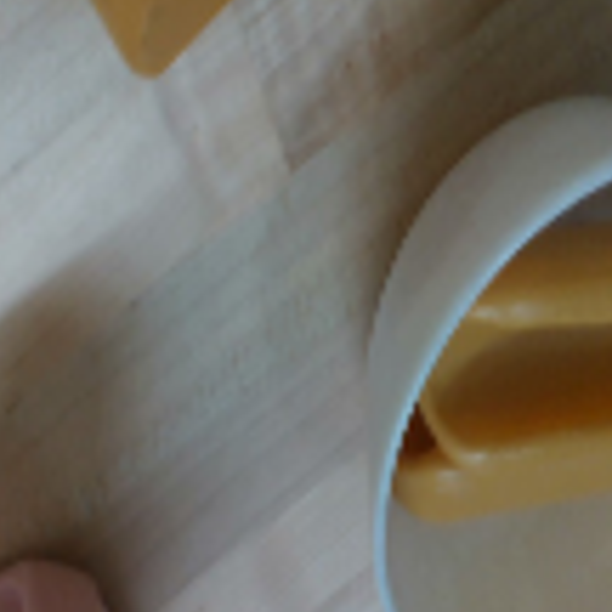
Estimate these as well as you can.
[request] What's the camera depth reading for the spot at <473, 127>? (Unit: centimeters)
[reply] 17.5
[request] Find the distance between the spot at <99, 155> and the camera. (Unit: centimeters)
[reply] 15.8
[request] How far away from the viewer does the spot at <501, 116> sit? (Unit: centimeters)
[reply] 17.6
